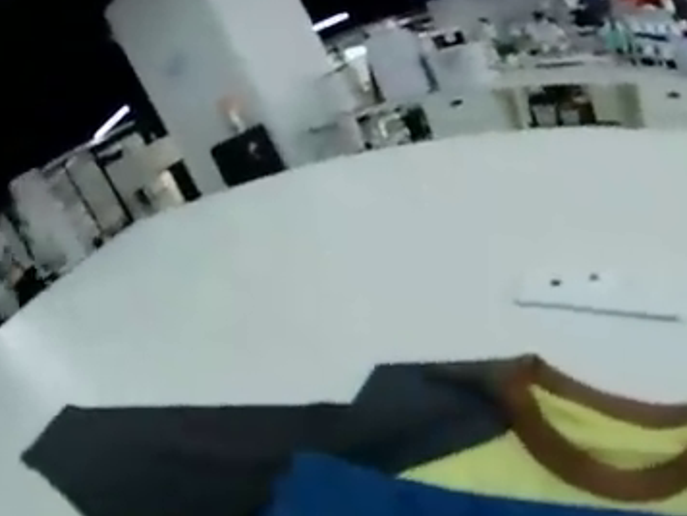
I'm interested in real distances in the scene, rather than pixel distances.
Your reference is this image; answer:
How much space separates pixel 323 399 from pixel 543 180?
16.62 inches

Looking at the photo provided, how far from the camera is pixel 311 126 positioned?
261.2 centimetres

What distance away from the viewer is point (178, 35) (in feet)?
7.83

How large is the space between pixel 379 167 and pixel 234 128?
79.07 inches

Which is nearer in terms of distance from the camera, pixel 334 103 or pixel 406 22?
pixel 334 103

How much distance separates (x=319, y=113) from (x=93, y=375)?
241.5 centimetres

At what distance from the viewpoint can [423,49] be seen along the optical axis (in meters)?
2.05

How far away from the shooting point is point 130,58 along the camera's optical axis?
2636 millimetres

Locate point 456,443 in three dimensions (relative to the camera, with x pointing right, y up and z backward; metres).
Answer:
(0.061, -0.090, -0.186)

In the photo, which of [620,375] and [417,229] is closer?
[620,375]

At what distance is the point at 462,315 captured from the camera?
0.29 metres

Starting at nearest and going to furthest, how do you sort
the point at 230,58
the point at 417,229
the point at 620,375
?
the point at 620,375 → the point at 417,229 → the point at 230,58

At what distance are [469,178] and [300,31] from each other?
2.79 m

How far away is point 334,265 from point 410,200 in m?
0.18

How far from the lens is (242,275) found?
20.41 inches

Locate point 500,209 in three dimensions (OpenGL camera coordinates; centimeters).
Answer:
(18.2, 6.3, -44.7)

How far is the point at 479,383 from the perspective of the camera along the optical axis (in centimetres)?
21.5

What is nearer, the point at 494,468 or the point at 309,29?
the point at 494,468

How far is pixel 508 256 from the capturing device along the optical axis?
348 millimetres

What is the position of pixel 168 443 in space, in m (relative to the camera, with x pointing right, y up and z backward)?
(-0.127, -0.134, -0.255)

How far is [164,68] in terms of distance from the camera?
257.4 cm

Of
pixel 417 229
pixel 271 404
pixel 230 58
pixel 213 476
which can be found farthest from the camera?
pixel 230 58

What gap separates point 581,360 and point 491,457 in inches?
3.66
